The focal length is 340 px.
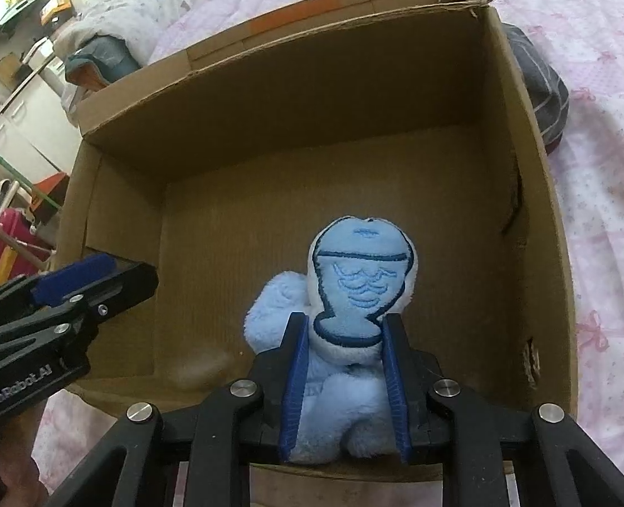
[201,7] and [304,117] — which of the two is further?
[201,7]

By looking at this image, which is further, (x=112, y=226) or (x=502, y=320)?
(x=112, y=226)

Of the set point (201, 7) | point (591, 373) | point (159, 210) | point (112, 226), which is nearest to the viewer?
point (591, 373)

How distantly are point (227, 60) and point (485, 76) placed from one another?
137mm

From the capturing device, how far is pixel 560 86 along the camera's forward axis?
177 millimetres

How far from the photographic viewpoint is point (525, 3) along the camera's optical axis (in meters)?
0.305

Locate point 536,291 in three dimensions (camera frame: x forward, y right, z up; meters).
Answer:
(0.115, 0.089, -0.016)

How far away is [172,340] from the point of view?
0.845ft

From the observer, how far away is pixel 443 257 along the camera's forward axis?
0.192 meters

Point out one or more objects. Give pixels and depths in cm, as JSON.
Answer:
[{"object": "dark striped cloth", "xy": [546, 97], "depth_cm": 16.9}, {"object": "blue plush toy", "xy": [360, 281], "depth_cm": 12.1}]

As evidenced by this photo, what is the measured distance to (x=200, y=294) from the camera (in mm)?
258

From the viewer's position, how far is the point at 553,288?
9.3cm

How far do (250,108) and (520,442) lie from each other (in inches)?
8.27

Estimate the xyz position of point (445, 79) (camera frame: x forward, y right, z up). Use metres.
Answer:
(0.160, 0.071, 0.096)

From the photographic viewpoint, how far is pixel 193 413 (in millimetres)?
77

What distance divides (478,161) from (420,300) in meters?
0.096

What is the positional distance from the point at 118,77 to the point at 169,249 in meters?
0.375

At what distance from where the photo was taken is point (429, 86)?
6.61 inches
